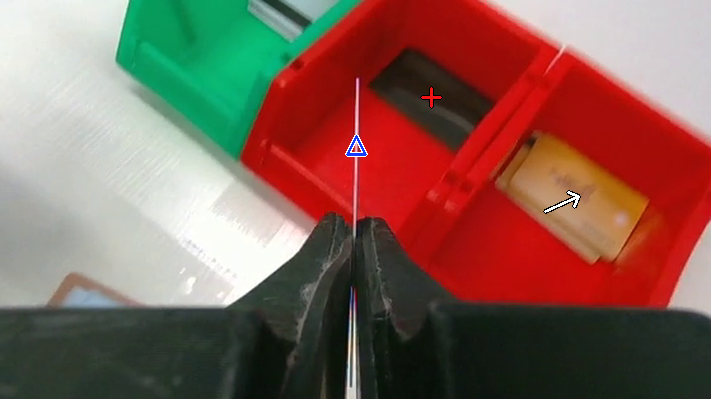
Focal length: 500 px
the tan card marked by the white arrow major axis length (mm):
83
